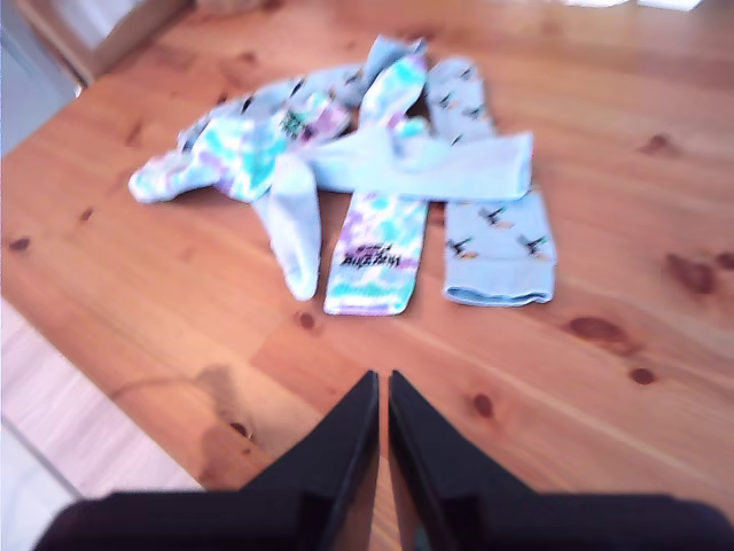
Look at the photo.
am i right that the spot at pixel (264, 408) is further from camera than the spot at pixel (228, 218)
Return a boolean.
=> false
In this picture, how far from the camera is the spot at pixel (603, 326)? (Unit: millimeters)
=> approximately 357 millimetres
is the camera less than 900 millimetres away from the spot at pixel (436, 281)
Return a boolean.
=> true
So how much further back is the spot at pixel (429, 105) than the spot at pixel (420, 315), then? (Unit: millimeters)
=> approximately 142 millimetres
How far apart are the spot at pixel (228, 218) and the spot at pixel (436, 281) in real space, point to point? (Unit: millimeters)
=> approximately 235 millimetres
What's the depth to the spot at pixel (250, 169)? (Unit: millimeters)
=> approximately 515 millimetres
